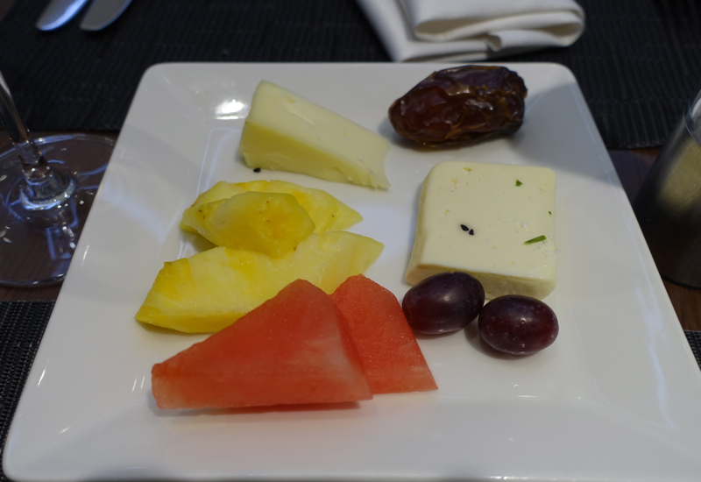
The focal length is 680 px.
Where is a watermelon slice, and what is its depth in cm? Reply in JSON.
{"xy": [269, 358], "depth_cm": 17.4}
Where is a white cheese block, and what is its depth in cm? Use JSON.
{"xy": [309, 140], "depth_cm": 24.5}
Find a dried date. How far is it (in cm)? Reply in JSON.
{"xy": [461, 106], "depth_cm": 25.5}
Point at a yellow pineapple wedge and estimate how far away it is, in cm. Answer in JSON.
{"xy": [248, 279], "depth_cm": 19.9}
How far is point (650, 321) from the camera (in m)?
0.198
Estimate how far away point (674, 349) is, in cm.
19.0
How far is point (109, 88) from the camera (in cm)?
31.0
